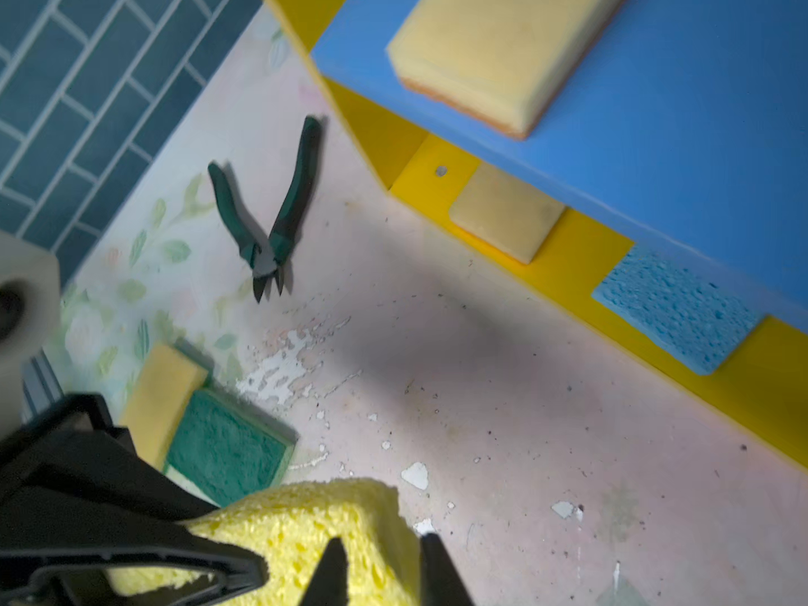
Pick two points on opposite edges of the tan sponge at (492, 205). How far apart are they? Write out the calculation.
True span: about 6.8 cm
Edges: (462, 188), (546, 236)
Span in pixels = sqrt((546 - 462)^2 + (236 - 188)^2) = 97 px
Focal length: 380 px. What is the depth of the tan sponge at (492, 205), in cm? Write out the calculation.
Depth = focal length * true span / span in pixels = 380 * 6.8 / 97 = 26.6 cm
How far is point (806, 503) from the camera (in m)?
0.21
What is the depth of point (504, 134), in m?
0.16
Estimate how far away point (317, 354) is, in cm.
34.1
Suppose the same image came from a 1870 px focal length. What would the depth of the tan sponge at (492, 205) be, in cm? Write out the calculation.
Depth = focal length * true span / span in pixels = 1870 * 6.8 / 97 = 131.1 cm
